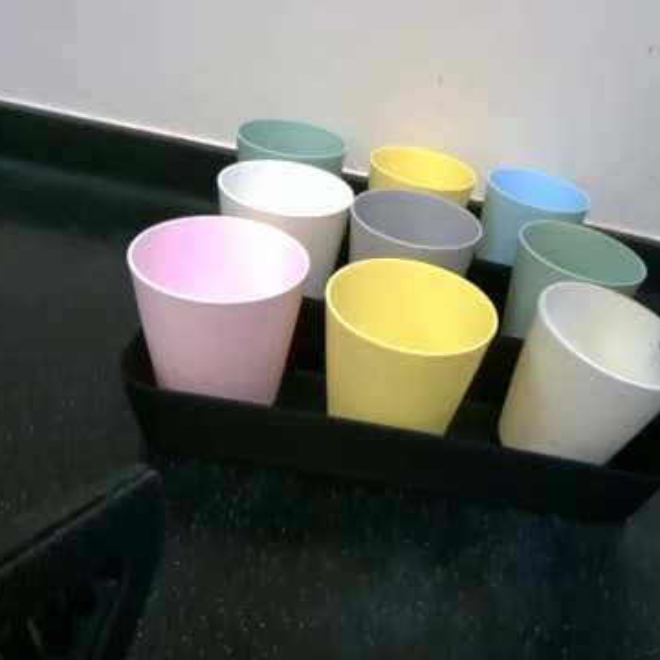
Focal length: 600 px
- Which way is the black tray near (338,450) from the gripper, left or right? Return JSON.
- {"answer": "left"}
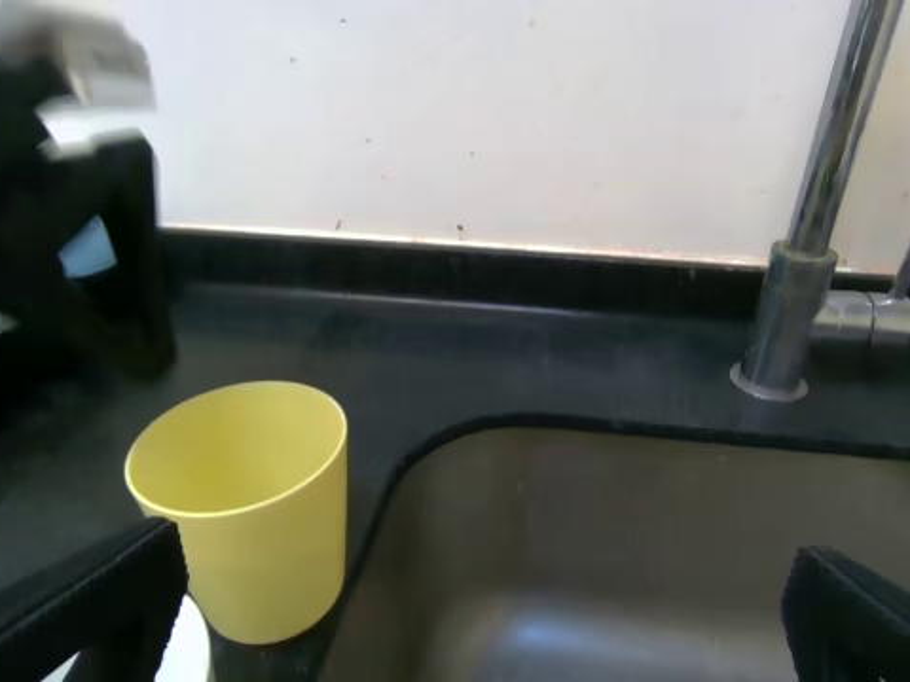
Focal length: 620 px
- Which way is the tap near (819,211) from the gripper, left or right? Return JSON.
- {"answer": "right"}
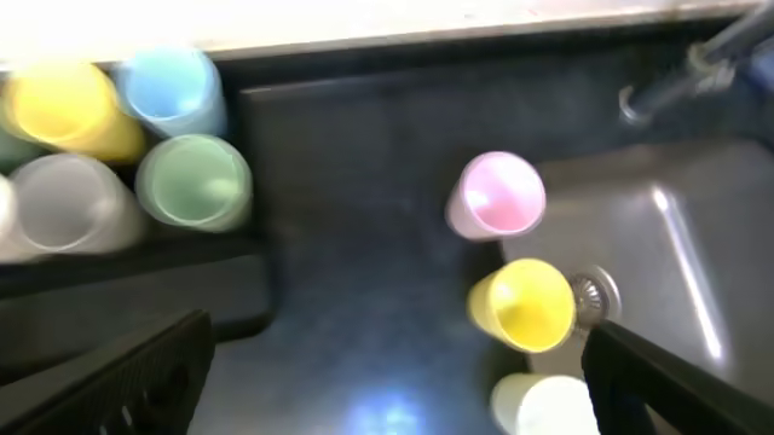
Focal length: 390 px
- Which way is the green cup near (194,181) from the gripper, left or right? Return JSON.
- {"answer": "left"}
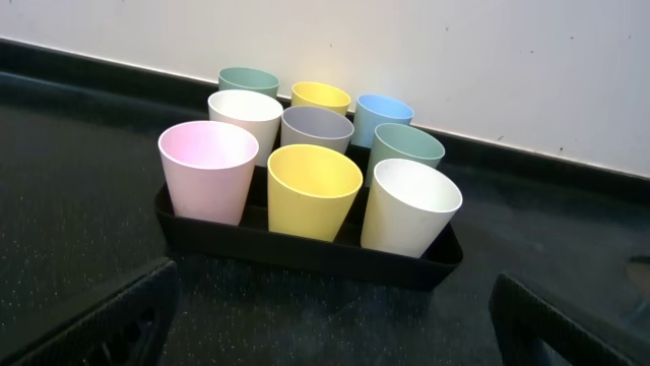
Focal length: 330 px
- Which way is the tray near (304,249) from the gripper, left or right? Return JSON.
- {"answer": "left"}
